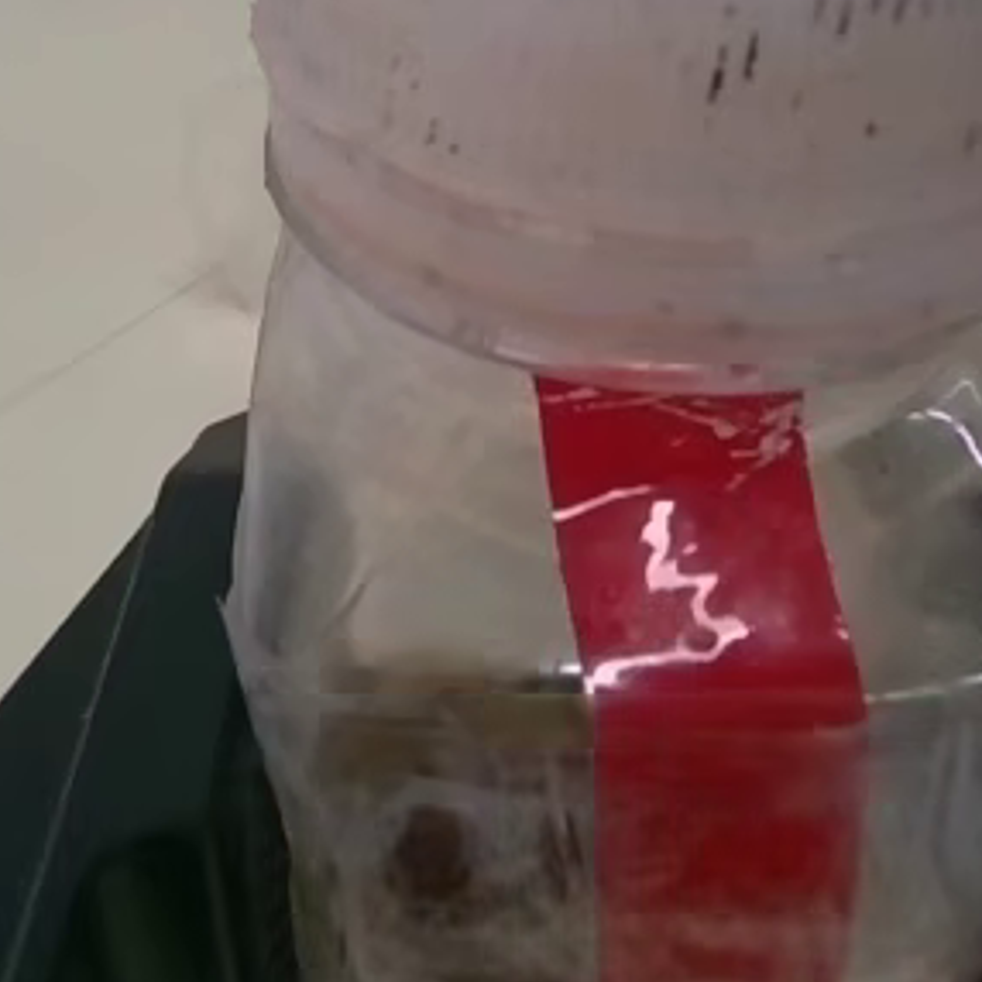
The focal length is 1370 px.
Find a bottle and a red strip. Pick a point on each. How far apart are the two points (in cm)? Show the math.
Bottle: pixel (684, 626), depth ≈ 5.7 cm
Red strip: pixel (684, 516), depth ≈ 5.8 cm
Difference in the image plane ≈ 0.4 cm
Depth difference = 5.8 - 5.7 = 0.1 cm
Straight-line distance = √(difference in the image plane² + depth difference²) = √(0.4² + 0.1²) = 0.4 cm
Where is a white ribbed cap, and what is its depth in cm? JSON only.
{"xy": [626, 104], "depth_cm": 5.4}
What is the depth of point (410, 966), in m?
0.06
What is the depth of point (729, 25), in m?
0.05
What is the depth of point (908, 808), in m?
0.06
